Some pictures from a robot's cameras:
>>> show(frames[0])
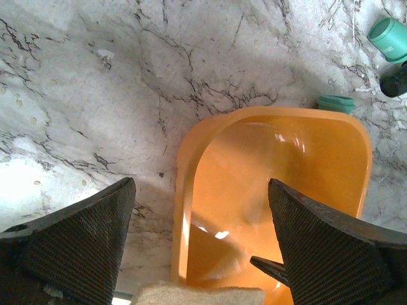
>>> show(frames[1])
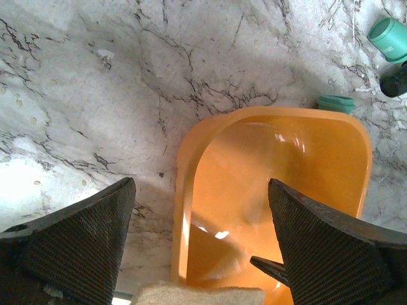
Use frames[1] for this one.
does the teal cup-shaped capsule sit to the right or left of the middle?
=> Right.
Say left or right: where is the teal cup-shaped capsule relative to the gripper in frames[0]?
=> Right.
